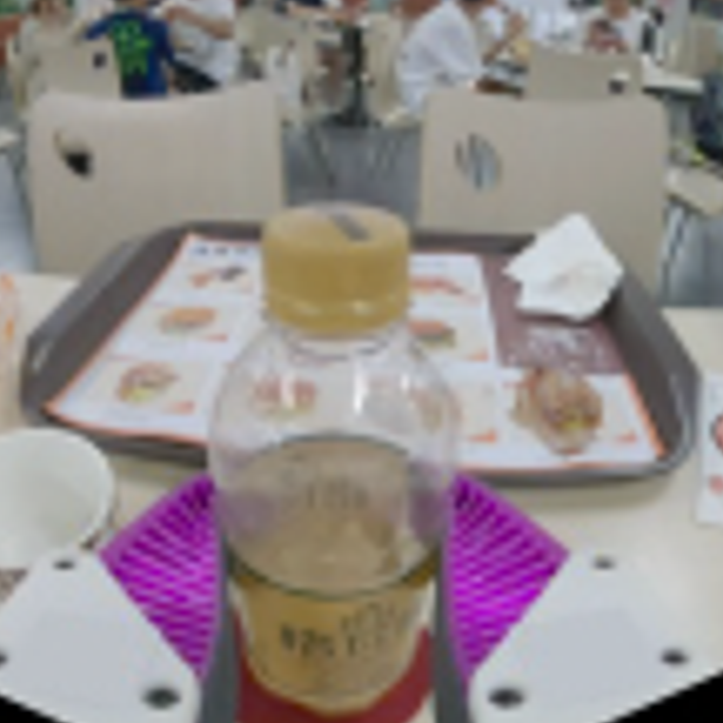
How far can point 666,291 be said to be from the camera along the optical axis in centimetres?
209.7

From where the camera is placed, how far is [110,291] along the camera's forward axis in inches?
16.49

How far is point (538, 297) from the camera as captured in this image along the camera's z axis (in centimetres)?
42.9

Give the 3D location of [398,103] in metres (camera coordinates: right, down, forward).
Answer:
(0.162, -1.067, 2.274)

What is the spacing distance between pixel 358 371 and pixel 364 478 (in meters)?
0.019

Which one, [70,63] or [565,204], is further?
[70,63]

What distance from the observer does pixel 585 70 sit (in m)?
1.369

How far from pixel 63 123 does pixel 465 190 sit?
50.8cm

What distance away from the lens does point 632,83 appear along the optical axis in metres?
1.345

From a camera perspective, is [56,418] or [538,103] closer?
[56,418]

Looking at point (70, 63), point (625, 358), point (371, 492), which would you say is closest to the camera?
point (371, 492)

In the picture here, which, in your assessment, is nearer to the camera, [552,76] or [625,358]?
[625,358]

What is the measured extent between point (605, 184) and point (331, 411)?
0.677 meters

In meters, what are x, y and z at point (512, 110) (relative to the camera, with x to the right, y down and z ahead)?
(0.178, -0.283, 0.615)

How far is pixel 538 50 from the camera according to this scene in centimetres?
137.9

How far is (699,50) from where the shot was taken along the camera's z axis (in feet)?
15.461

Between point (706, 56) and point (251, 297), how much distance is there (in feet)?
21.114

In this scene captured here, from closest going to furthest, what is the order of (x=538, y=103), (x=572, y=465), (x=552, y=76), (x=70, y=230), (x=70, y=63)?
(x=572, y=465) → (x=538, y=103) → (x=70, y=230) → (x=552, y=76) → (x=70, y=63)

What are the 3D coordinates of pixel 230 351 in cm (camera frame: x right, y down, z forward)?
(-8.5, -0.5, 37.9)

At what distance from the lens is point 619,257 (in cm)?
69.5

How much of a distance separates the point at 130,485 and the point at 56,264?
53.3cm

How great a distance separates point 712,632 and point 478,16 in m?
2.396

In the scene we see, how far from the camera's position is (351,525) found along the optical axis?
106 millimetres
